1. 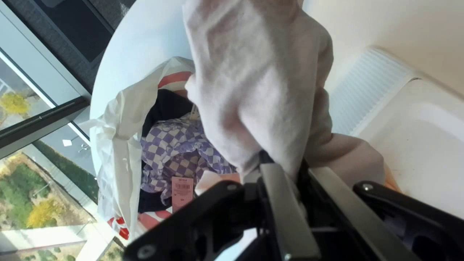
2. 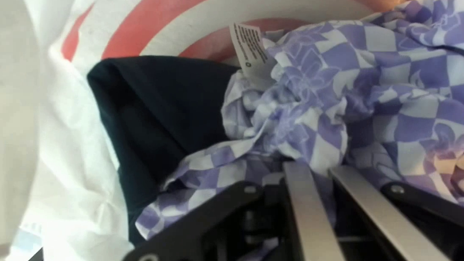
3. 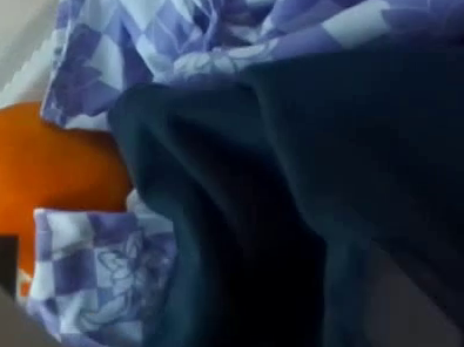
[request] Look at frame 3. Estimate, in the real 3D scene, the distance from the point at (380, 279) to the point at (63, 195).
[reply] 15 centimetres
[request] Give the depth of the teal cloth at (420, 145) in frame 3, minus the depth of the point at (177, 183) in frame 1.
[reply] -31 centimetres
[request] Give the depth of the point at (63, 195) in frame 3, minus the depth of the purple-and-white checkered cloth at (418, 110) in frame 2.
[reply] 16 centimetres
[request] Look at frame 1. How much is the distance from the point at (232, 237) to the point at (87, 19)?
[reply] 148 centimetres
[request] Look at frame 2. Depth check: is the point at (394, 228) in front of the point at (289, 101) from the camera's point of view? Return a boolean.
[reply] True
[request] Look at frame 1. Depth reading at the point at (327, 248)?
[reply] 9 centimetres
